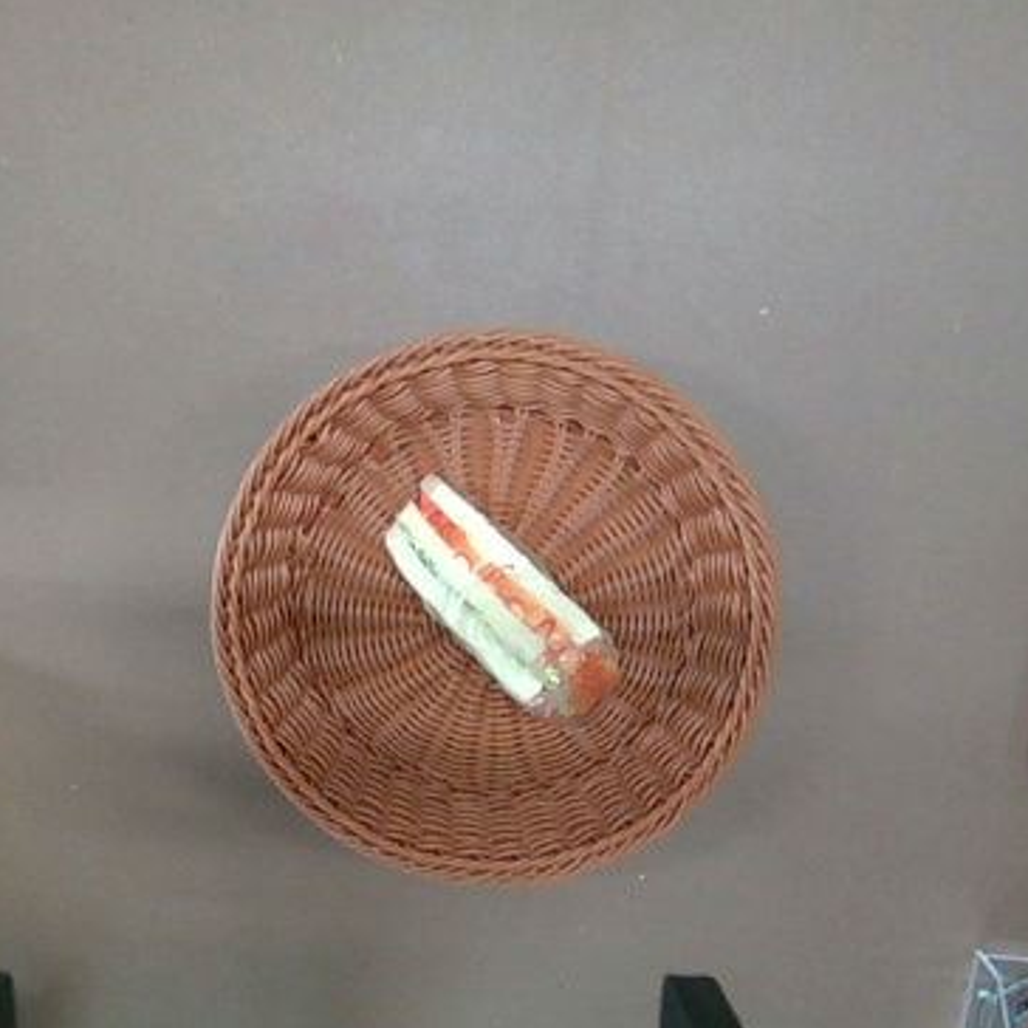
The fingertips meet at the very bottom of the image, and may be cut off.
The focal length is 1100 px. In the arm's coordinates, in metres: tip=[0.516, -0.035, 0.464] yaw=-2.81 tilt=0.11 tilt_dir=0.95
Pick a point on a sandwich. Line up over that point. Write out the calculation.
Sandwich: at (498, 600)
Where the gripper would land: (469, 570)
Offset right in the picture ≈ 0.015 m
Offset up in the picture ≈ -0.012 m
Picture right, in the arm's axes = (cos(yaw), sin(yaw)) = (cos(-2.81), sin(-2.81)) = (-0.946, -0.326)
Picture up, in the arm's axes = (-sin(yaw), cos(yaw)) = (0.326, -0.946)
Move = offset right · picture right + offset up · picture up = 0.015 · (-0.946, -0.326) + (-0.012) · (0.326, -0.946) = (-0.018, 0.006) m
Target = tip + move = (0.516, -0.035) + (-0.018, 0.006) = (0.498, -0.029) m
Distance to move = √((-0.018)² + 0.006²) = 0.019 m
Lined up to begin with (within 0.02 m)? 0.019 < 0.02, so yes
